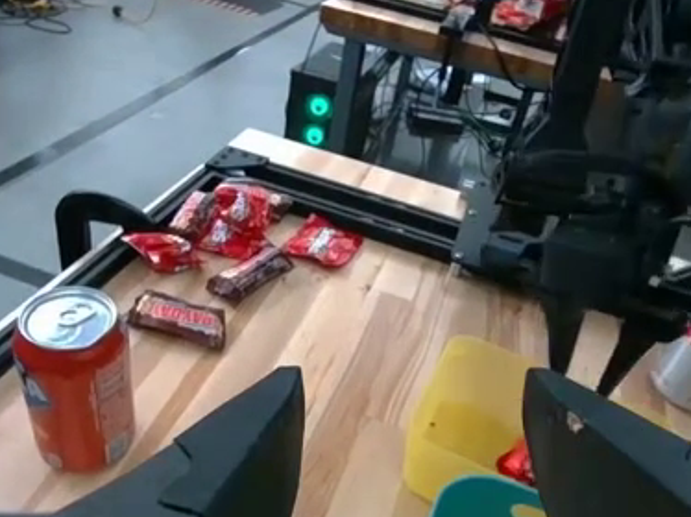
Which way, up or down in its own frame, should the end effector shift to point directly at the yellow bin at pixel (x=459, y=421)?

down

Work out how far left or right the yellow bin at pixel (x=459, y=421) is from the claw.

6.8 centimetres right

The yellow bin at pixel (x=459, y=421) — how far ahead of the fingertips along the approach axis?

34.6 centimetres

